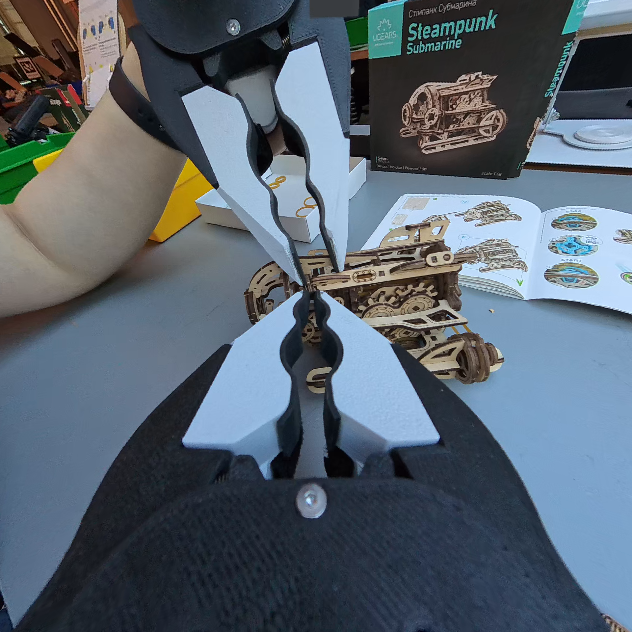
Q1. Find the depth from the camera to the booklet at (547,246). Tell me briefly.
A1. 24.4 centimetres, roughly.

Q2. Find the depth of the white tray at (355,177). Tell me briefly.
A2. 36.6 centimetres, roughly.

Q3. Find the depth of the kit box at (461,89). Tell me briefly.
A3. 29.9 centimetres, roughly.

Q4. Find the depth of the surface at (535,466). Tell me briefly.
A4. 14.4 centimetres, roughly.

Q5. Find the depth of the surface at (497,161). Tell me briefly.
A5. 33.1 centimetres, roughly.

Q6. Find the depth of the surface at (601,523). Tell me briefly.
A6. 12.6 centimetres, roughly.

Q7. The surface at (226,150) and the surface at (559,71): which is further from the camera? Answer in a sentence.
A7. The surface at (559,71) is farther.

